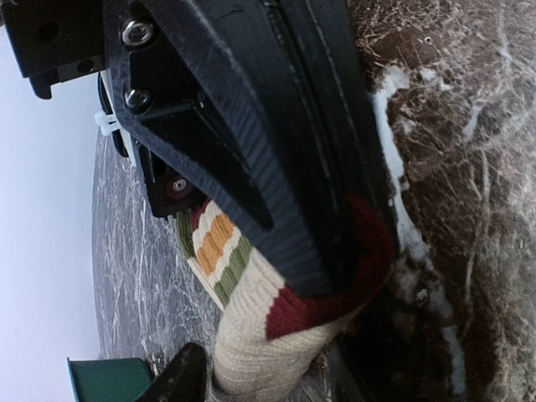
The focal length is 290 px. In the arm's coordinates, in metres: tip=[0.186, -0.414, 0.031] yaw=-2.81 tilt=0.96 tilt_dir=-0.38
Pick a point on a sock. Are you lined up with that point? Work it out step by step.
Sock: at (274, 330)
Going straight down, the gripper lands at: (267, 354)
Offset right in the picture ≈ 0.022 m
Offset up in the picture ≈ 0.019 m
Picture right, in the arm's axes = (cos(yaw), sin(yaw)) = (cos(-2.81), sin(-2.81)) = (-0.946, -0.326)
Picture up, in the arm's axes = (-sin(yaw), cos(yaw)) = (0.326, -0.946)
Move = offset right × picture right + offset up × picture up = 0.022 × (-0.946, -0.326) + 0.019 × (0.326, -0.946) = (-0.015, -0.025) m
Target = tip + move = (0.186, -0.414) + (-0.015, -0.025) = (0.171, -0.439) m
Distance to move = √((-0.015)² + (-0.025)²) = 0.029 m
Lined up (within 0.02 m)? 0.029 ≥ 0.02, so no
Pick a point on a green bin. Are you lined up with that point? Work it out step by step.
Green bin: at (115, 380)
Going straight down, the gripper lands at: (267, 354)
Offset right in the picture ≈ -0.197 m
Offset up in the picture ≈ -0.095 m
Picture right, in the arm's axes = (cos(yaw), sin(yaw)) = (cos(-2.81), sin(-2.81)) = (-0.946, -0.326)
Picture up, in the arm's axes = (-sin(yaw), cos(yaw)) = (0.326, -0.946)
Move = offset right × picture right + offset up × picture up = -0.197 × (-0.946, -0.326) + (-0.095) × (0.326, -0.946) = (0.155, 0.154) m
Target = tip + move = (0.186, -0.414) + (0.155, 0.154) = (0.341, -0.260) m
Distance to move = √(0.155² + 0.154²) = 0.218 m
Lined up (within 0.02 m)? 0.218 ≥ 0.02, so no
